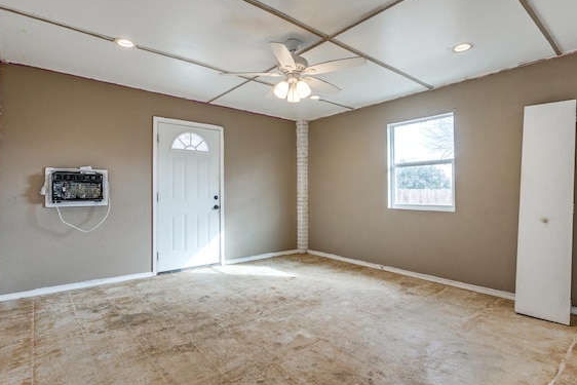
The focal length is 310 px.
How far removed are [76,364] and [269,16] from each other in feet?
9.55

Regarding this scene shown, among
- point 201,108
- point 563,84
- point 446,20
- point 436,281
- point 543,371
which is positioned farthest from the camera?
point 201,108

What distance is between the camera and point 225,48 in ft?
9.93

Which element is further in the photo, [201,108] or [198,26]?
[201,108]

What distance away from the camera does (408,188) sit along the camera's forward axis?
180 inches

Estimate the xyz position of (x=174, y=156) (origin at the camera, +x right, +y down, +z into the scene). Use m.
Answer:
(-1.69, -0.53, 4.62)

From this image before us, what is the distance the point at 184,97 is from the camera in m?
4.64

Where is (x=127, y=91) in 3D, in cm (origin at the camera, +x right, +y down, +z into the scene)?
(-215, -135, 419)

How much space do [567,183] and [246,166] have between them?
13.7 ft

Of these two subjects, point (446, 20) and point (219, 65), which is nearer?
point (446, 20)

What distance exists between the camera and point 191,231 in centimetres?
479

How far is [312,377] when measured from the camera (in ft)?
6.77

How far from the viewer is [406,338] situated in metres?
2.60

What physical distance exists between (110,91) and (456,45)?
13.3 ft

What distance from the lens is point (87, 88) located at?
388cm

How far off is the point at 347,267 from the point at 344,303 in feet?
5.27

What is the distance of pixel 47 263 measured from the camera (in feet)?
11.9

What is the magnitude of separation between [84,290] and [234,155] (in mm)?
2796

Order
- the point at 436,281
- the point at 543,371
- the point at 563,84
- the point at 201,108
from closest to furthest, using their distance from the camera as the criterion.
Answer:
1. the point at 543,371
2. the point at 563,84
3. the point at 436,281
4. the point at 201,108

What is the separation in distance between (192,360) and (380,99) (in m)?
4.09

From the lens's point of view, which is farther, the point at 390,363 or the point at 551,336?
the point at 551,336

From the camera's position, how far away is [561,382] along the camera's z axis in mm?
2001

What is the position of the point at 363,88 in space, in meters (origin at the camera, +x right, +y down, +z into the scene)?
(1.01, -1.40, 4.20)
